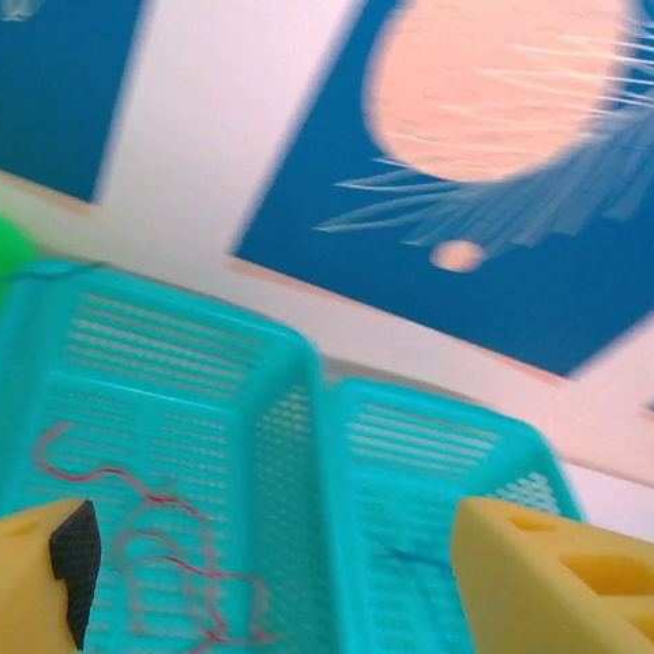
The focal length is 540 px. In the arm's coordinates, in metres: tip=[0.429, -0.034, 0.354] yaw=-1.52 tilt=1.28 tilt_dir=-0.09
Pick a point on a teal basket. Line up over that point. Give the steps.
Teal basket: at (180, 388)
Going straight down, the gripper lands: below the image
Error right in the image ≈ 0.051 m
Error up in the image ≈ 0.277 m
Image right, in the arm's axes = (cos(yaw), sin(yaw)) = (cos(-1.52), sin(-1.52)) = (0.051, -0.999)
Image up, in the arm's axes = (-sin(yaw), cos(yaw)) = (0.999, 0.051)
Move = error right × image right + error up × image up = 0.051 × (0.051, -0.999) + 0.277 × (0.999, 0.051) = (0.279, -0.037) m
New position = tip + move = (0.429, -0.034) + (0.279, -0.037) = (0.708, -0.071) m
Distance to move = √(0.279² + (-0.037)²) = 0.281 m
Already lined up (within 0.02 m)? 0.281 ≥ 0.02, so no
